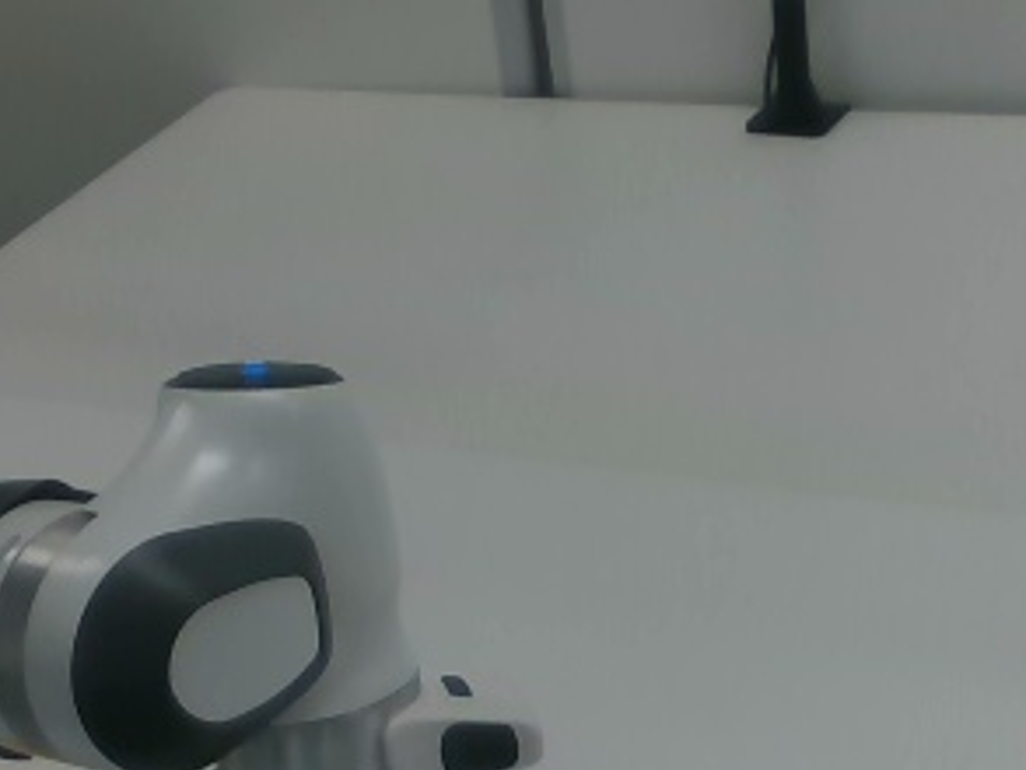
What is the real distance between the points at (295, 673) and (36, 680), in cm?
9.3
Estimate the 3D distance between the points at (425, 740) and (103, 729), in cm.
15.2
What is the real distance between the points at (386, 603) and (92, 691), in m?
0.145
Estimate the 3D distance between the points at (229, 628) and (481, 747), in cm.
14.4
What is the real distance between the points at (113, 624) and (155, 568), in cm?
2.4
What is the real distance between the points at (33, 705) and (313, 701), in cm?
11.7
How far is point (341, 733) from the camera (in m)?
0.813
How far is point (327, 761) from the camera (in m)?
0.815
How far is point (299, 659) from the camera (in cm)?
76.5
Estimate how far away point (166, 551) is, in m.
0.732
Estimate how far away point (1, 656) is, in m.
0.736
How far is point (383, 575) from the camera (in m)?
0.816
